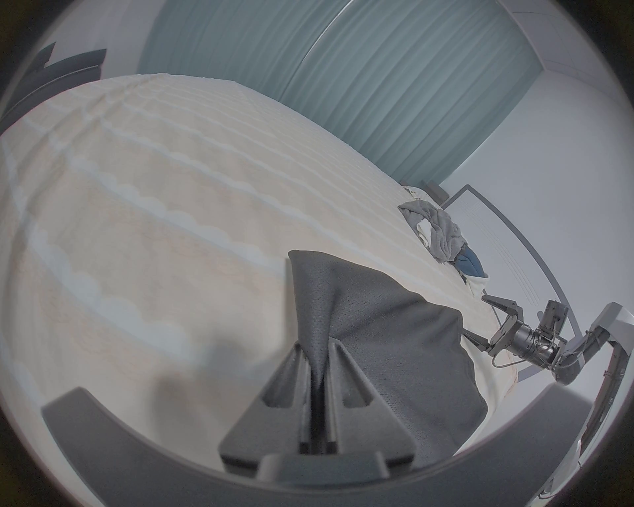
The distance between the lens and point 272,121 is 40.5 cm.
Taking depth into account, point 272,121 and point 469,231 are 145.6 cm apart.
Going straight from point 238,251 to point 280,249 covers 3.7 cm.
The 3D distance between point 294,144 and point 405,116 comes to 138.4 cm.
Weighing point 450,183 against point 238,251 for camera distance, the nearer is point 238,251.
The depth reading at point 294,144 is 35.8 cm.
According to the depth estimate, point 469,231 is 102.8 cm from the camera.
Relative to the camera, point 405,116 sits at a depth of 107.0 cm.
